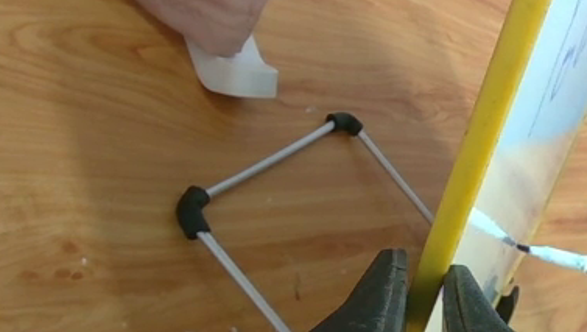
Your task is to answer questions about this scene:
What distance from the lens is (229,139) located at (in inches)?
14.04

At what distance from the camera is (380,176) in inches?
16.81

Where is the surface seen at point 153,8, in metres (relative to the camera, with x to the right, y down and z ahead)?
(-0.065, -0.076, 0.347)

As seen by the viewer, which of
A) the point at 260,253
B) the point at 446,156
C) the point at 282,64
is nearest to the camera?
the point at 260,253

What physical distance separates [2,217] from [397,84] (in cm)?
30.0

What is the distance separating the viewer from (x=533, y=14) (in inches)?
4.29

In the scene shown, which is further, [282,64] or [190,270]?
[282,64]

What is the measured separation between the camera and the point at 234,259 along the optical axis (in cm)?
32.2

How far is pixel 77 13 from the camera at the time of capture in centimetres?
33.2

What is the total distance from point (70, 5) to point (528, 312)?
1.163 feet

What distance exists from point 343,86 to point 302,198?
106mm

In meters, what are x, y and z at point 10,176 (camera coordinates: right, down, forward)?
(-0.103, 0.004, 0.275)

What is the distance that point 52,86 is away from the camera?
304 mm

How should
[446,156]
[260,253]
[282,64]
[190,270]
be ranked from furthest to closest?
[446,156] → [282,64] → [260,253] → [190,270]

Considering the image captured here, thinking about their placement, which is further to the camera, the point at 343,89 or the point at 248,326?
the point at 343,89

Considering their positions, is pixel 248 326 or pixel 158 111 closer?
pixel 248 326

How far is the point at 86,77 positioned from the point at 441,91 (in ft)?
0.989

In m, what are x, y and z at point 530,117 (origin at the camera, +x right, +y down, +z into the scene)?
(0.053, -0.011, 0.144)

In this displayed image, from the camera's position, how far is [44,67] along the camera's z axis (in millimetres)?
307

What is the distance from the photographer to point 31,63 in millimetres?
304

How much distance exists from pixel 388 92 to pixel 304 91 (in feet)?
0.285

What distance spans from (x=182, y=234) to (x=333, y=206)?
10.3 cm

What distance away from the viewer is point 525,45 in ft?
0.364
